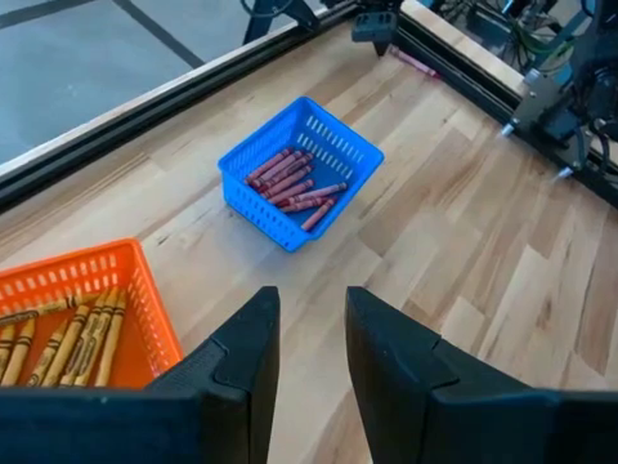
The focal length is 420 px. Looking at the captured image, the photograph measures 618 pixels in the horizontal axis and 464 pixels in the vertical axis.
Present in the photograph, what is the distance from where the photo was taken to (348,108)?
569 mm

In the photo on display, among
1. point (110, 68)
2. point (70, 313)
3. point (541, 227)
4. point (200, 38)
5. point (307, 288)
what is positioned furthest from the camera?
point (200, 38)

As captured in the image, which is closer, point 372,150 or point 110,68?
point 372,150

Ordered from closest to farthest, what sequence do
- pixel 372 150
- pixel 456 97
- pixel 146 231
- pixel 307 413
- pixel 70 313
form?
pixel 70 313
pixel 307 413
pixel 146 231
pixel 372 150
pixel 456 97

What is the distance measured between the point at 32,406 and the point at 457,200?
559mm

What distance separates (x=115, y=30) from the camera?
69.01 inches

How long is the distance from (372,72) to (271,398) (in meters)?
0.623

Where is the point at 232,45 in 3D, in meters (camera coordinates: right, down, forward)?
(-0.370, -0.893, 1.980)

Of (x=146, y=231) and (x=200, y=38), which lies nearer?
(x=146, y=231)

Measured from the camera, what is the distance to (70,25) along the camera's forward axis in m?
1.672

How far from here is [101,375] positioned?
28.8 centimetres

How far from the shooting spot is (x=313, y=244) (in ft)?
1.416

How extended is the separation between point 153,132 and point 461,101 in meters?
0.485

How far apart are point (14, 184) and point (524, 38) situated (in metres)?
2.809

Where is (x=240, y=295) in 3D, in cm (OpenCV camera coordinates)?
(-6.2, 5.7, 37.2)

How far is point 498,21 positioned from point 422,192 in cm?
235.6

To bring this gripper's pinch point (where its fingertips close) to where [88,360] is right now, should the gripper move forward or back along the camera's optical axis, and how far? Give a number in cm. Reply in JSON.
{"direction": "forward", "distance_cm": 18.0}

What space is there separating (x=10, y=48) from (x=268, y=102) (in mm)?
1557

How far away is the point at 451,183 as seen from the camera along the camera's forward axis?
1.839 ft

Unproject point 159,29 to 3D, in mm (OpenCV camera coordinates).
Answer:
(-687, -929, 1859)

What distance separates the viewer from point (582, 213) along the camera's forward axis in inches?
24.63

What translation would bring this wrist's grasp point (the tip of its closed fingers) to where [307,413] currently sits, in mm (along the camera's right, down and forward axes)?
(-4, 128, 230)

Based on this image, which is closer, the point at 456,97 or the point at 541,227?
the point at 541,227

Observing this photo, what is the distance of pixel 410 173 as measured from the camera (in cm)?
54.3

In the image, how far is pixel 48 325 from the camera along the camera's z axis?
29.7cm

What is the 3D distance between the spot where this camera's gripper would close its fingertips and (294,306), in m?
0.281

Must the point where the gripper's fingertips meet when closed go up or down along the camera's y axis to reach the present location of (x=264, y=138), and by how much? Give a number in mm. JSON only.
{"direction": "up", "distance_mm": 115}
